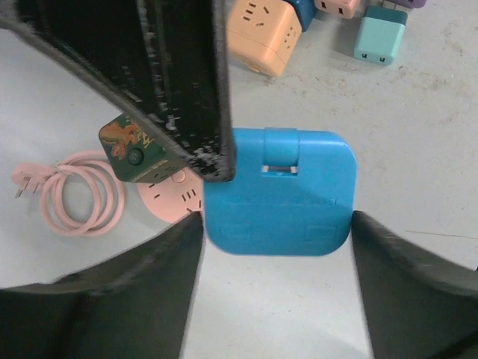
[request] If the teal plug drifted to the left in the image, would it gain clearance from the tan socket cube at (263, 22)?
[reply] no
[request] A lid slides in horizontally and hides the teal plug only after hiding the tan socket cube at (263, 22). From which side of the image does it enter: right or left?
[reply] left
